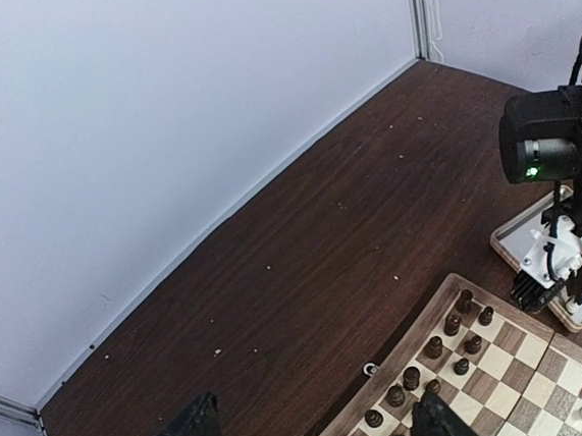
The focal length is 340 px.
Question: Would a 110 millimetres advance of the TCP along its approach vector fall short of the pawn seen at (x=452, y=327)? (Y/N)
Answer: Y

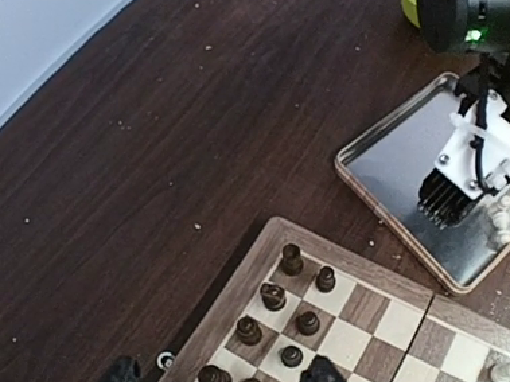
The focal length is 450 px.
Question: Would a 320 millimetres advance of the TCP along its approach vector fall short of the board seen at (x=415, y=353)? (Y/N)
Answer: N

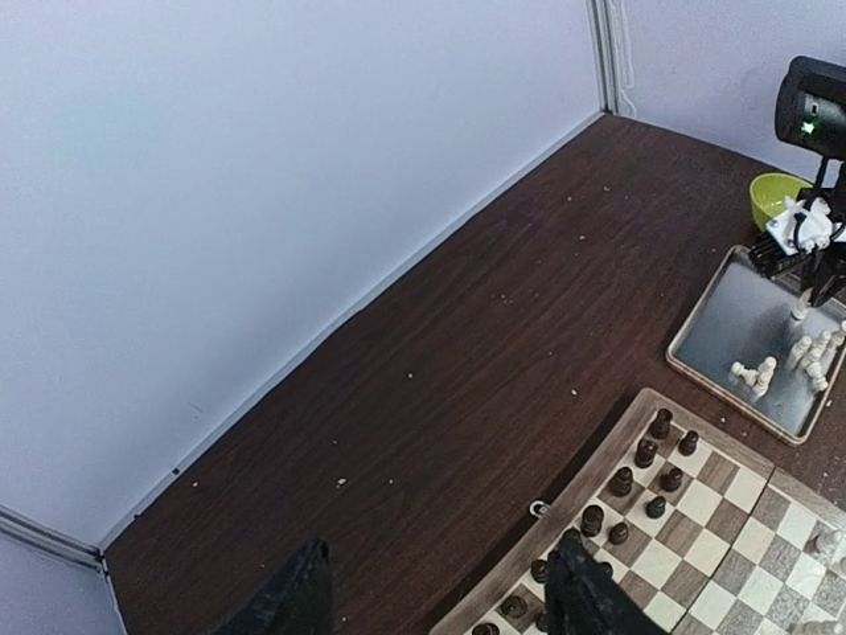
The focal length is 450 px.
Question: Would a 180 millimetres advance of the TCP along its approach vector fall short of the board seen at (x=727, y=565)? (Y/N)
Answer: N

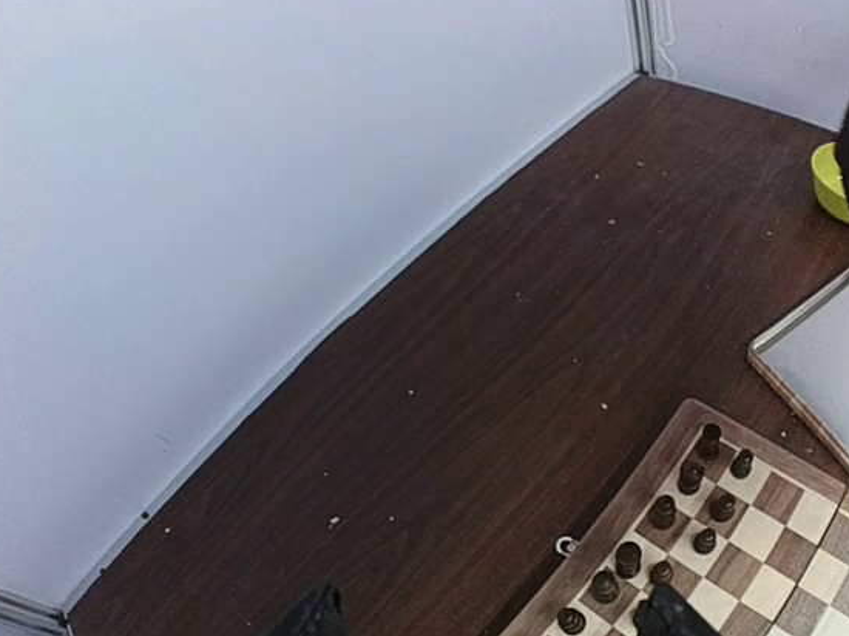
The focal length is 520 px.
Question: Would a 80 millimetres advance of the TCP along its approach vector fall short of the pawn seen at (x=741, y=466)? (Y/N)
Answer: Y

